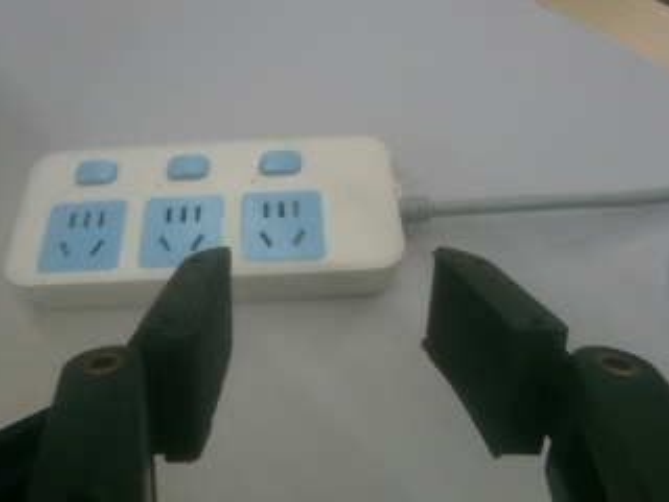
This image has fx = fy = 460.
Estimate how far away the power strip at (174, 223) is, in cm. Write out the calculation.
Actual span ≈ 16.4 cm
Edges: (16, 231), (398, 213)
Span in the image = √((398 - 16)² + (231 - 213)²) = 382 px
Distance from the camera = focal length × actual span / span in the image = 460 × 16.4 / 382 = 19.7 cm
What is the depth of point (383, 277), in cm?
19.1
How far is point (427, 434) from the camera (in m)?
0.18
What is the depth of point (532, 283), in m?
0.21
